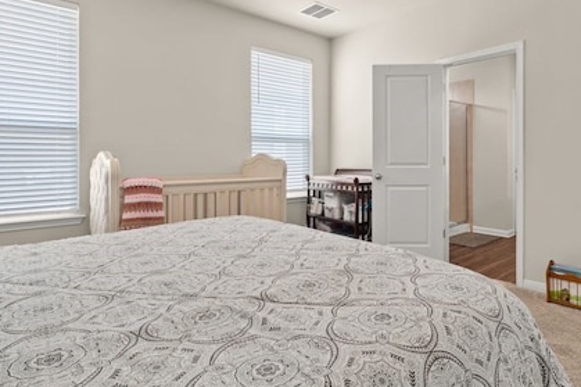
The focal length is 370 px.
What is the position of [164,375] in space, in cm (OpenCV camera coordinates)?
(-19, 29, 65)

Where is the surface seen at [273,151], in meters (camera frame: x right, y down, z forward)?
(-0.16, -0.49, 4.21)

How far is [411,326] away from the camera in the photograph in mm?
752

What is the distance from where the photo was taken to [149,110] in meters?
3.35

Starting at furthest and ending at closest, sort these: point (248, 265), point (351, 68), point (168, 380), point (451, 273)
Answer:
point (351, 68), point (248, 265), point (451, 273), point (168, 380)

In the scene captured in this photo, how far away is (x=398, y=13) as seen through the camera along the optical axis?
3602 mm

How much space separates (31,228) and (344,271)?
269 cm

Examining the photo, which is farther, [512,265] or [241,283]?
[512,265]

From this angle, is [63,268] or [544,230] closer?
[63,268]

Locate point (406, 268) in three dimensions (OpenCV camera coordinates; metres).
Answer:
(0.37, 0.23, 1.12)

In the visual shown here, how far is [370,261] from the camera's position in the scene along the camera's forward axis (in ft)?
3.92

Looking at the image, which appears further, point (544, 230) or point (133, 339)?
point (544, 230)

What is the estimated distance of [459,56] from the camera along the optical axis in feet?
10.2

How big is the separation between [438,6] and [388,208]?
79.8 inches

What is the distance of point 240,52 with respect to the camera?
3.80 metres

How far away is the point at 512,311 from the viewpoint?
0.92 m

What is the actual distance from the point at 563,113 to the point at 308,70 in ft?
9.17

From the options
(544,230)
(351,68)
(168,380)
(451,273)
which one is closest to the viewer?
(168,380)

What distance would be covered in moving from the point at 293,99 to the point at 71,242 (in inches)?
121

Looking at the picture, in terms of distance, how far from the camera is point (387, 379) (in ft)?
2.07

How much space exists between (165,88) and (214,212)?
121 centimetres

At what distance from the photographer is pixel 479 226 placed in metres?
4.97

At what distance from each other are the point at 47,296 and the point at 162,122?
2.60 m
